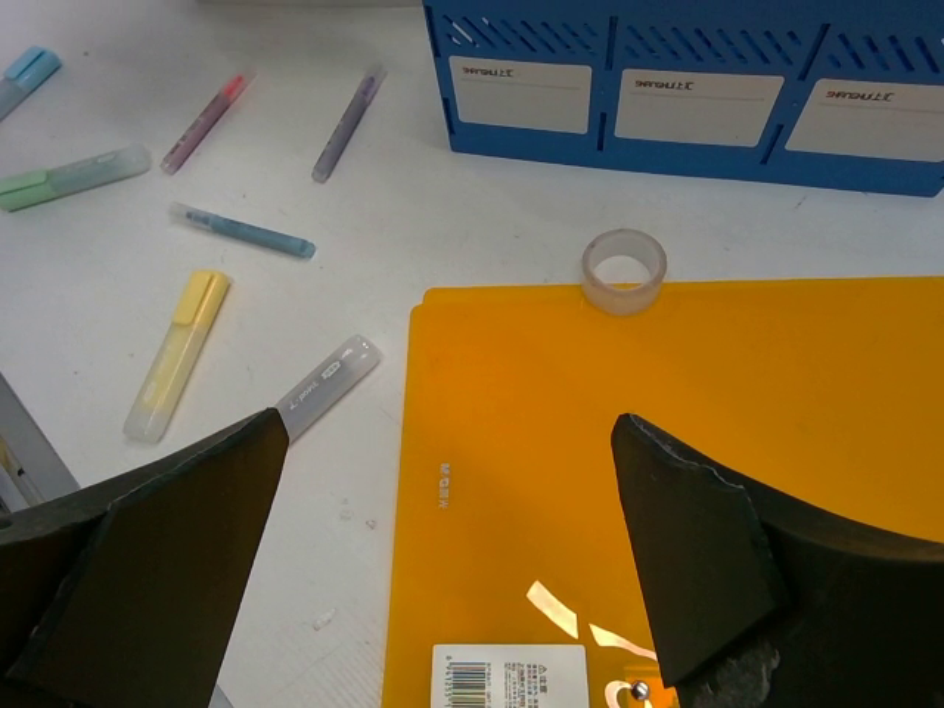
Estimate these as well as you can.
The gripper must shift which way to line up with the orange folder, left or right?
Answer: right
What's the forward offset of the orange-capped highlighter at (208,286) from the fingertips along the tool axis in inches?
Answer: 7.6 inches
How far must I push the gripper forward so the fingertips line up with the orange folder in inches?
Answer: 4.5 inches
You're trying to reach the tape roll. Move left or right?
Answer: right
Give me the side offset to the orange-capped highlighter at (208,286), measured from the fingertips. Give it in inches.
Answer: 6.6 inches to the left
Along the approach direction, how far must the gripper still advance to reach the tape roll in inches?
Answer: 7.9 inches
